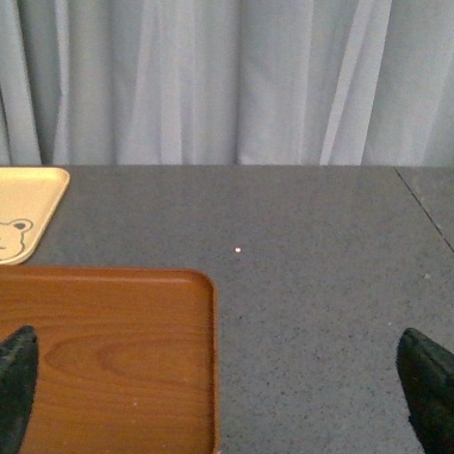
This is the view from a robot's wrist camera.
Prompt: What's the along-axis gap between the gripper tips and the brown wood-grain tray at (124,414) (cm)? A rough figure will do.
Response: ~17 cm

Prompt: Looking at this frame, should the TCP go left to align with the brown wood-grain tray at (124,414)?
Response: yep

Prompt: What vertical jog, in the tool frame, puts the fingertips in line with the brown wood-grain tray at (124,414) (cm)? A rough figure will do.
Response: down by 23 cm

